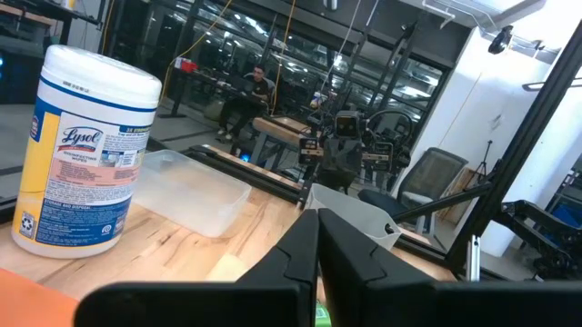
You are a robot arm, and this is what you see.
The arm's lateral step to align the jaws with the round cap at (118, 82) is 6.9 in left.
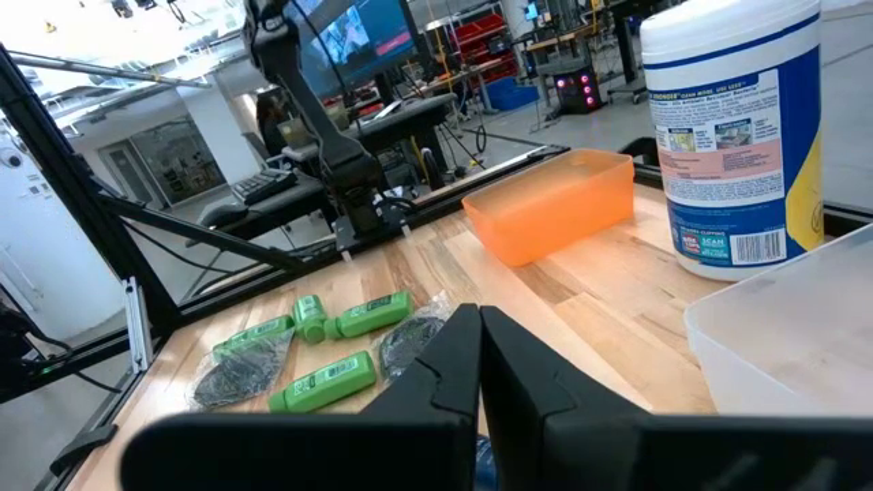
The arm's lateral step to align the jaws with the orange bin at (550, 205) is 4.3 in right.
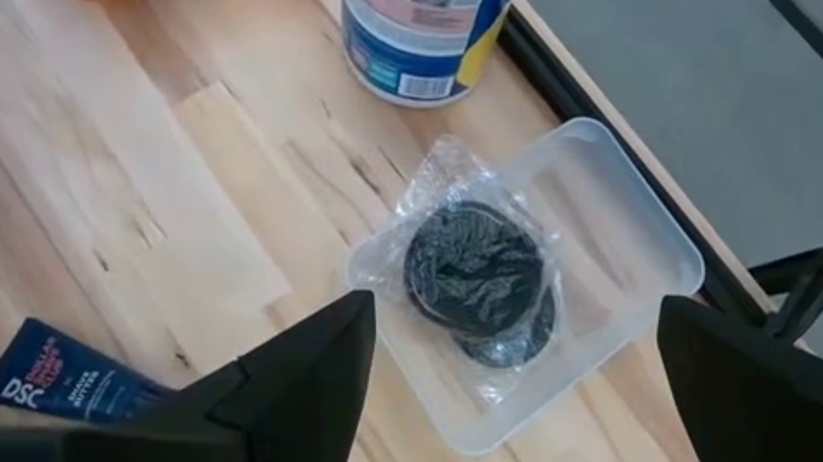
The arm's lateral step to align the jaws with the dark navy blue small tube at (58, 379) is 9.0 in left.
